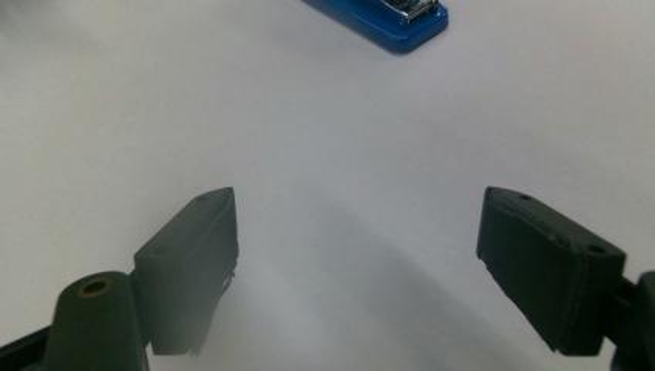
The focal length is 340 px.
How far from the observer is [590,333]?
2.63 inches

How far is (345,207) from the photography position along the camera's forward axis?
0.16 m

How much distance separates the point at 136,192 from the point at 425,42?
0.19 meters

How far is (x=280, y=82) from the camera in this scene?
0.21m

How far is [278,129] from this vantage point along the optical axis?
0.19m

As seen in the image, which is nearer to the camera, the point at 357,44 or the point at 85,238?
the point at 85,238

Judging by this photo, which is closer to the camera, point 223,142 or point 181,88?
point 223,142

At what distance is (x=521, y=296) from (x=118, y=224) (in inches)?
6.91

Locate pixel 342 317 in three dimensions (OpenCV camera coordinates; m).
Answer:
(0.006, 0.054, 0.135)

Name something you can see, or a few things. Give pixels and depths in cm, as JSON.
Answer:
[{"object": "stapler", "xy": [386, 19], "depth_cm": 21.1}]

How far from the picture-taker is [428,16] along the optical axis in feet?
0.69

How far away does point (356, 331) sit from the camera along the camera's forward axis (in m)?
0.13

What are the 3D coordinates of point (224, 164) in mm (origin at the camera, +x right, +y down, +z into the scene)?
(-55, -11, 181)

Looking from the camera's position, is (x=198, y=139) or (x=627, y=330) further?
(x=198, y=139)

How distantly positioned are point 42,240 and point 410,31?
0.23 meters

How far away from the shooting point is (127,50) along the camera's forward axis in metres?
0.24

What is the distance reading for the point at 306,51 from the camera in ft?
0.72

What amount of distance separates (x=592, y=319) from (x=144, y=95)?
24.2 centimetres
